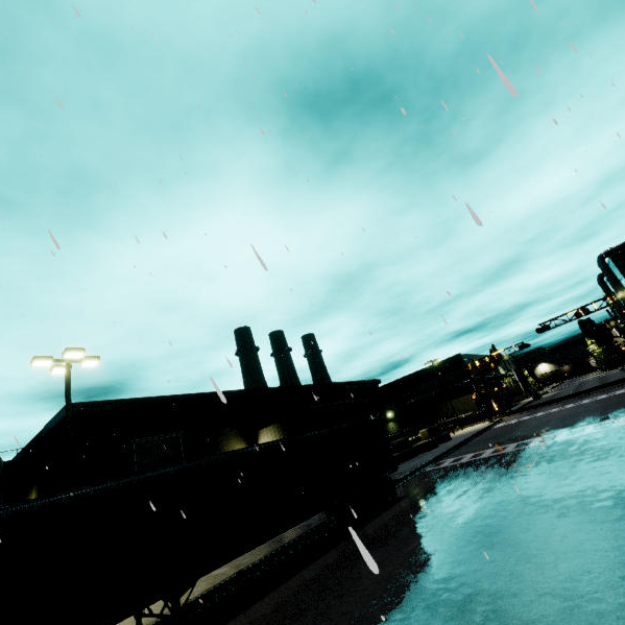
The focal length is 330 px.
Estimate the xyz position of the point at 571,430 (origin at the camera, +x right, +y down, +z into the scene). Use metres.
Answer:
(15.35, 7.04, 19.69)

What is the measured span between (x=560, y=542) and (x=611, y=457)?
283 inches

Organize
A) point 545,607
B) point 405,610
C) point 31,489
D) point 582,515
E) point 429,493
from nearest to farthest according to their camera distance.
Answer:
point 545,607 → point 405,610 → point 582,515 → point 429,493 → point 31,489

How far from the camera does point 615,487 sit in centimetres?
895

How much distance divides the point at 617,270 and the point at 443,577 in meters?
57.0

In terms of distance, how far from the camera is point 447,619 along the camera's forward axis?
18.4ft

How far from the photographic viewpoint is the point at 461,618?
5514 millimetres

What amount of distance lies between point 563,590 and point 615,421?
17.9m

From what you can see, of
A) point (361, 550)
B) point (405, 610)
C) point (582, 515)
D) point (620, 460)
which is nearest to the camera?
point (361, 550)

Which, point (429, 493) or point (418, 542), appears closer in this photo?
point (418, 542)

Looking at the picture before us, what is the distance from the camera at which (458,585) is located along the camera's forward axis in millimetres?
6562

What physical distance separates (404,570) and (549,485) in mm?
6265

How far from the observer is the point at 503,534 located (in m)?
8.27

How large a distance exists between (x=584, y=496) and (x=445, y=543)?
4.05 meters

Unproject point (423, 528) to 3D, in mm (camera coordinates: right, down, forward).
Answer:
(3600, 7065, 10732)

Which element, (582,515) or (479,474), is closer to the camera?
(582,515)

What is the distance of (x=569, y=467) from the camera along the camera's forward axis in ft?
40.0

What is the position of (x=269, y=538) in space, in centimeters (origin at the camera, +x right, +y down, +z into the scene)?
(-133, 705, 1020)

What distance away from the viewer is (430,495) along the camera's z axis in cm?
1499

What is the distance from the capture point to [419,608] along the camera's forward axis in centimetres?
619

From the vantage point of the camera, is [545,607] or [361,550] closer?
[361,550]

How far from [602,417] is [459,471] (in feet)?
33.4

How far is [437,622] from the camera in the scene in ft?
18.4
